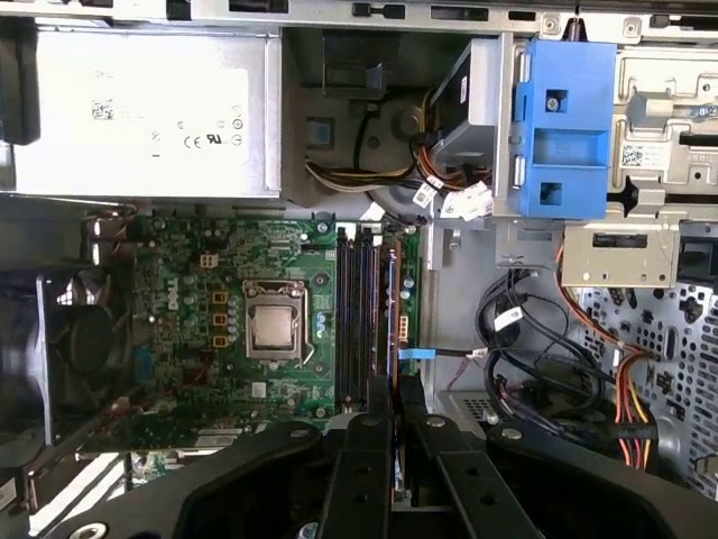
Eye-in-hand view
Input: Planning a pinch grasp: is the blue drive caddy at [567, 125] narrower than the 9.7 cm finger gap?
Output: Yes
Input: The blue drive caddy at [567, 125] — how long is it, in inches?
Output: Around 3.2 in
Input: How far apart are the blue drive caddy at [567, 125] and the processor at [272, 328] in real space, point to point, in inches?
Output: Around 10.2 in
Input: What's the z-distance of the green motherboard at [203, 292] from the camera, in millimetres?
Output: Around 367 mm
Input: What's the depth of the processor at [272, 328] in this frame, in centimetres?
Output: Around 36.6 cm
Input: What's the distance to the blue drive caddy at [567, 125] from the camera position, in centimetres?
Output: Around 20.9 cm
